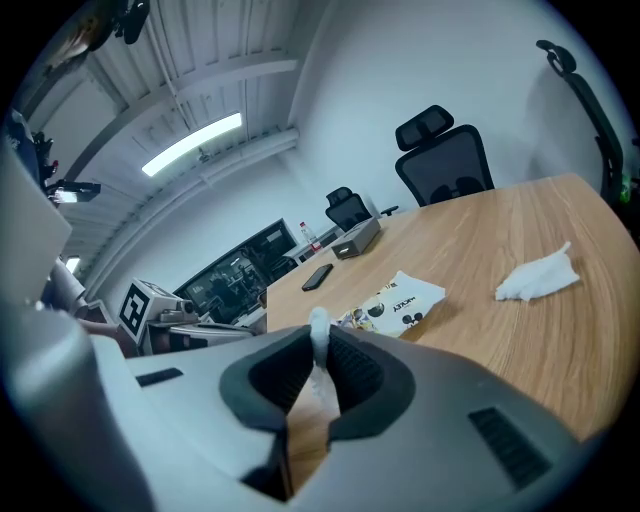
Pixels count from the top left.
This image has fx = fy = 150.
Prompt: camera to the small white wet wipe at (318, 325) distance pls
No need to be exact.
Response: I'd estimate 10cm.

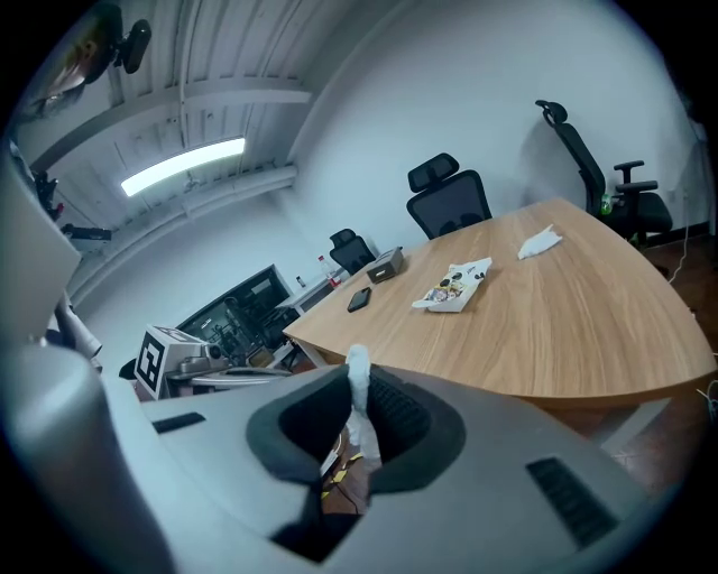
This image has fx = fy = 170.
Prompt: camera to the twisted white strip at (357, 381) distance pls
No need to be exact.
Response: I'd estimate 10cm.

